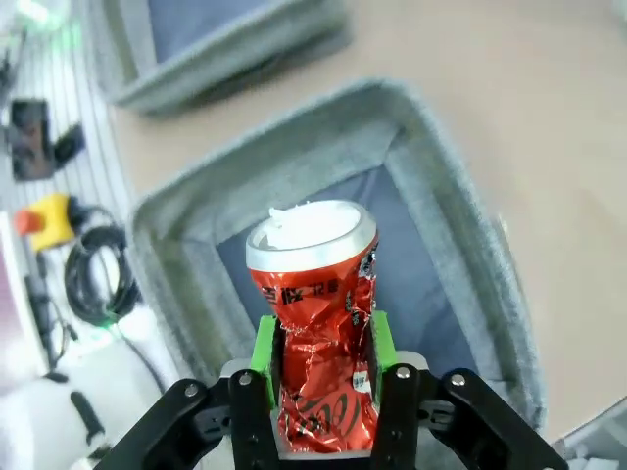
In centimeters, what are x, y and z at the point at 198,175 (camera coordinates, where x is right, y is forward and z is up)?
(-8.1, 23.6, 4.6)

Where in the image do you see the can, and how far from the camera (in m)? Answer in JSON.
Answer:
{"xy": [313, 284], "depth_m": 0.124}

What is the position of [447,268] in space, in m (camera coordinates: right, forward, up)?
(0.108, 0.275, -0.022)

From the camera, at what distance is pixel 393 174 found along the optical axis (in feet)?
0.92

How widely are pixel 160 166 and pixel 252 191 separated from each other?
104 millimetres

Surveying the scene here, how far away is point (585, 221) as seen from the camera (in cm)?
26.5

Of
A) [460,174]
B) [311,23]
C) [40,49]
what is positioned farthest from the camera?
[40,49]

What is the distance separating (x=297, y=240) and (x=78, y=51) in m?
0.68

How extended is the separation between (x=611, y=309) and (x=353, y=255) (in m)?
0.32

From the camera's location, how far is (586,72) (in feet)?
0.86

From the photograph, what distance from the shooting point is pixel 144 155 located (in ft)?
1.04

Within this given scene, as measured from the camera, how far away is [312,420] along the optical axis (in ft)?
0.44

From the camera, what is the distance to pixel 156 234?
0.849ft

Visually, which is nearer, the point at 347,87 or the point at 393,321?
the point at 347,87

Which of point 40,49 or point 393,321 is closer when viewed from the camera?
point 393,321

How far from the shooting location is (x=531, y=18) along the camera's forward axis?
26.8cm

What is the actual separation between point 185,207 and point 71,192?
38.1 centimetres

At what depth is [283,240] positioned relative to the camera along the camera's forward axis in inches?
5.01
